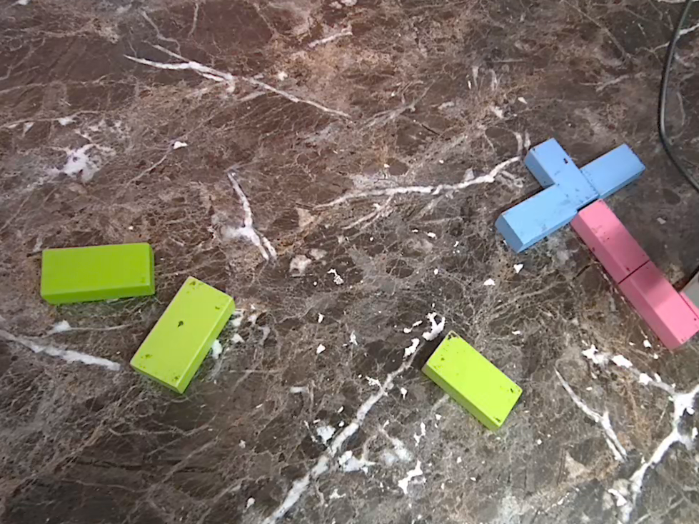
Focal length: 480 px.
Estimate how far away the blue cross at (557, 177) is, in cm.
38.2
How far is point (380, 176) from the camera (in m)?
0.371
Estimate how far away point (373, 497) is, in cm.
28.7
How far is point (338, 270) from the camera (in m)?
0.336
